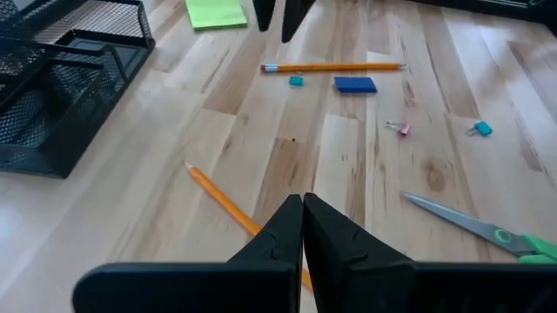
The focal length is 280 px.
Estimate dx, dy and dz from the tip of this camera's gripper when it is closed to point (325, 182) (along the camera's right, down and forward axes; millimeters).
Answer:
(28, 0, 129)

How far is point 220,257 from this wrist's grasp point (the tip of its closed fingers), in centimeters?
10.8

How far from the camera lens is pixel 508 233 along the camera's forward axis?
220 mm

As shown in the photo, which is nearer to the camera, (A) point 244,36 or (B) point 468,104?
(B) point 468,104

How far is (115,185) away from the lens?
0.718 feet

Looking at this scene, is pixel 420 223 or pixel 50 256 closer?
pixel 50 256

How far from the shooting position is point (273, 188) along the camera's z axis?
23.1 cm

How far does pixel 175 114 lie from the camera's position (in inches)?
10.76

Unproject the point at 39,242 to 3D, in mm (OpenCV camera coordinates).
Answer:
(-162, 56, 187)

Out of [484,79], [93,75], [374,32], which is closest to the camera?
[93,75]

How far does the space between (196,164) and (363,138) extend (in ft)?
0.52

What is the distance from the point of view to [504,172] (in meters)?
0.26

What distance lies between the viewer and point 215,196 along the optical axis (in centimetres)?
22.0

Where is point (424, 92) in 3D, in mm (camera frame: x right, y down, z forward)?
(171, -79, 332)

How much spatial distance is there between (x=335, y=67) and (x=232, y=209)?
0.22 meters

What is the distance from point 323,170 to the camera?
0.808ft

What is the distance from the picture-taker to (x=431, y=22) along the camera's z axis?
1.485 feet

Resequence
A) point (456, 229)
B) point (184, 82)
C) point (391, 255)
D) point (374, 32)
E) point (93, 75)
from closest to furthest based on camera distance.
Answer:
point (391, 255) < point (456, 229) < point (93, 75) < point (184, 82) < point (374, 32)

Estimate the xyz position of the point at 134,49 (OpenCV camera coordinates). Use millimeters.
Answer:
(-172, -130, 330)

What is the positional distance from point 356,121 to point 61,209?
0.866 ft

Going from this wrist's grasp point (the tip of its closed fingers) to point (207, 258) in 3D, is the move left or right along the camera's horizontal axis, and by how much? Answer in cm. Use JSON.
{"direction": "left", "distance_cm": 6.0}

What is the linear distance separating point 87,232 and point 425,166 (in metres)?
0.28

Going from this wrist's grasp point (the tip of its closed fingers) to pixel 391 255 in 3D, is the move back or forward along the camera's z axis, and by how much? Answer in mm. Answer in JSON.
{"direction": "back", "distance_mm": 48}

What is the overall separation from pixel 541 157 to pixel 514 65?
18.3 cm

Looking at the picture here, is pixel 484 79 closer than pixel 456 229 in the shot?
No

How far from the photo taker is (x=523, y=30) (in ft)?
1.53

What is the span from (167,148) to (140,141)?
1.02 inches
